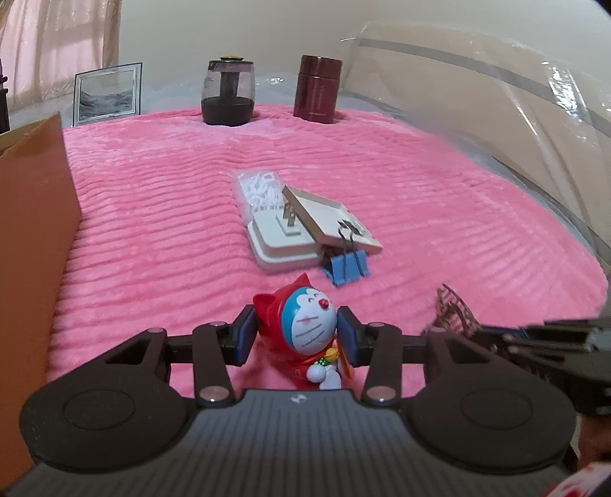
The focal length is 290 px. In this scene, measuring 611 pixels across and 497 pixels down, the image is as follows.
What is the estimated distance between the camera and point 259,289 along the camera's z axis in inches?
8.78

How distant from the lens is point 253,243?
249 millimetres

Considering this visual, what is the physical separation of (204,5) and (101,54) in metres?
0.97

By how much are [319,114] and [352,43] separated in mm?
1036

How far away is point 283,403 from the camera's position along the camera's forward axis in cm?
5.9

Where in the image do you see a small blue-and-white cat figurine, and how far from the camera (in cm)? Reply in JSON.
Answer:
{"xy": [309, 325], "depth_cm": 13.2}

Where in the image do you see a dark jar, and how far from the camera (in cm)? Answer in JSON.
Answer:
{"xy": [227, 96], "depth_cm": 56.3}

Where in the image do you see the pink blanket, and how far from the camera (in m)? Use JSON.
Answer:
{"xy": [419, 213], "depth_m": 0.375}

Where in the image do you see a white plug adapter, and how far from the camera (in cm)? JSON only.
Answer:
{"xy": [282, 236], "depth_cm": 24.6}

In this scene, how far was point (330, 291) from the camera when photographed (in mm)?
238

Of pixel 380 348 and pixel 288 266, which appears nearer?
pixel 380 348

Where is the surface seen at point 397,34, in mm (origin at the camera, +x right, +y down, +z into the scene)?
(488, -1030, 1077)

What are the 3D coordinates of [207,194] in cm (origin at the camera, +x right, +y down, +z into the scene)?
(-10.7, -5.6, 32.0)

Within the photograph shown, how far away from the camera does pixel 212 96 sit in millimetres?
562

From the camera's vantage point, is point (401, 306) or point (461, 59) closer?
point (401, 306)

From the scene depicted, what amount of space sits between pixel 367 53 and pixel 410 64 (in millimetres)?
328

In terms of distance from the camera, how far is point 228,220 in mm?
284

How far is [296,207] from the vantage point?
273 mm

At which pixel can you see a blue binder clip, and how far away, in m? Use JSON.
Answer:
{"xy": [345, 263], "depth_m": 0.249}

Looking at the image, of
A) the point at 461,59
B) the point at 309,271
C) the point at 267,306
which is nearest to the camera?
the point at 267,306

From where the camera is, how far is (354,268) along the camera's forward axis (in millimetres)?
254

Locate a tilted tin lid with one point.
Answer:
[328, 213]

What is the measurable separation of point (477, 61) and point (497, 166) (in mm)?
449
